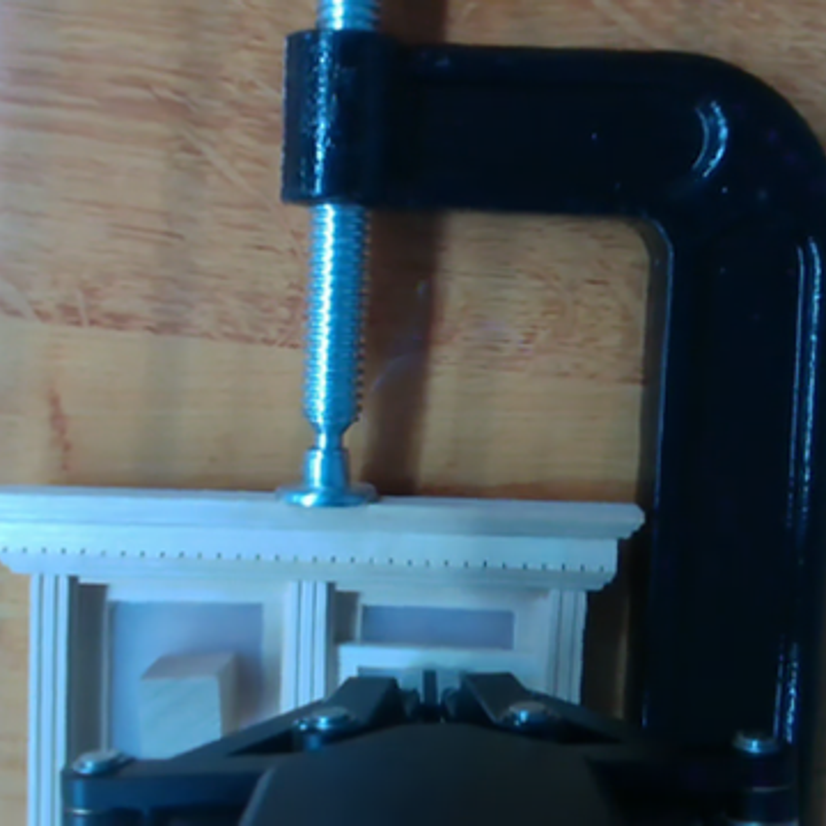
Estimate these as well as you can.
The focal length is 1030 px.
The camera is two hundred sixty-four millimetres above the table.
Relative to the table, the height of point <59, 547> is nineteen millimetres.
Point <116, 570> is fifteen millimetres above the table.
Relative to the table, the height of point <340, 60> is thirty millimetres.
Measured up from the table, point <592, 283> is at zero millimetres.
